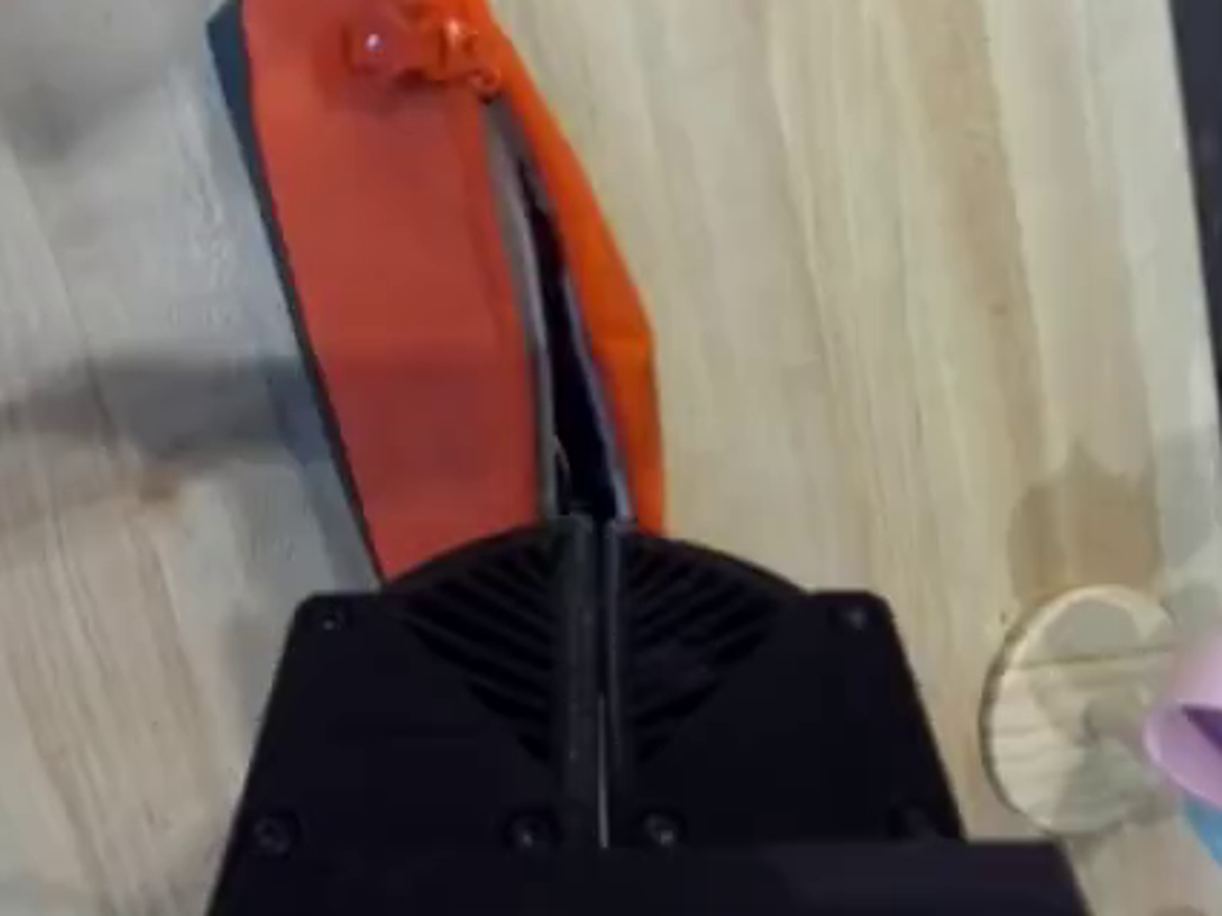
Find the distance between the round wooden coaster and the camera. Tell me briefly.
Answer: In camera coordinates, the round wooden coaster has a depth of 410 mm.
